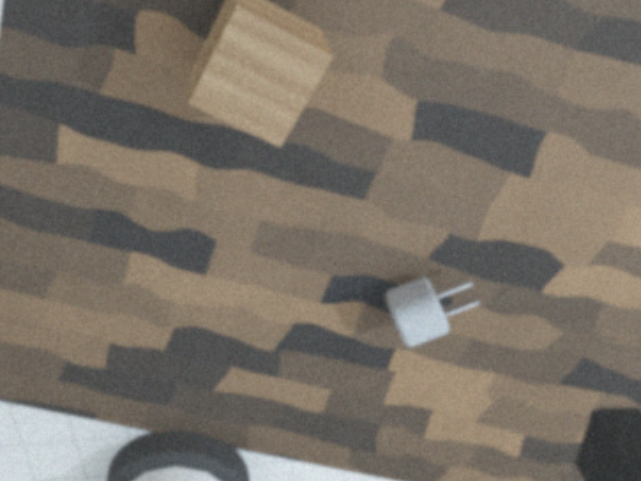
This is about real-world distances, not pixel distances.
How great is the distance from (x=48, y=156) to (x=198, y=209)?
0.075 m

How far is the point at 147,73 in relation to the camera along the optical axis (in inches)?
12.33

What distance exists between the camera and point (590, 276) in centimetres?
40.0

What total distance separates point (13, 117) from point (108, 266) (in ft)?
0.289

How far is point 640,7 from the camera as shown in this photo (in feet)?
1.080

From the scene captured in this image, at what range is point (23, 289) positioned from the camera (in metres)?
0.360

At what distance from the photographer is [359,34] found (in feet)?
1.043

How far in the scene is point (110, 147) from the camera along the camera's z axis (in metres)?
0.328

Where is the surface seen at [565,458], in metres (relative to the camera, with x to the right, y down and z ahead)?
(0.151, 0.136, 0.471)

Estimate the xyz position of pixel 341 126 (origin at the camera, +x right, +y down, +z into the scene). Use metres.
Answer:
(0.009, -0.052, 0.338)

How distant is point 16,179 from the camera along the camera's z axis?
0.330 metres

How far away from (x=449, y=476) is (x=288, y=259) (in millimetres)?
196

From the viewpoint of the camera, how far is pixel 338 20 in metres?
0.313
